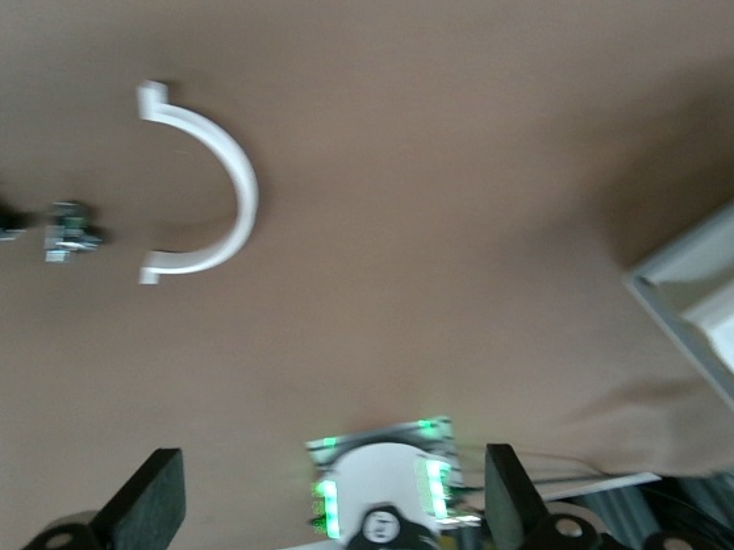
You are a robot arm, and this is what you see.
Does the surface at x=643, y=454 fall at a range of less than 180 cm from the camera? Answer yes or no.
Yes.
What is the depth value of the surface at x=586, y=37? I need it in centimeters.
Around 41.4 cm.
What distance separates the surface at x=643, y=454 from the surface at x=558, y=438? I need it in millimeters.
Around 159 mm.
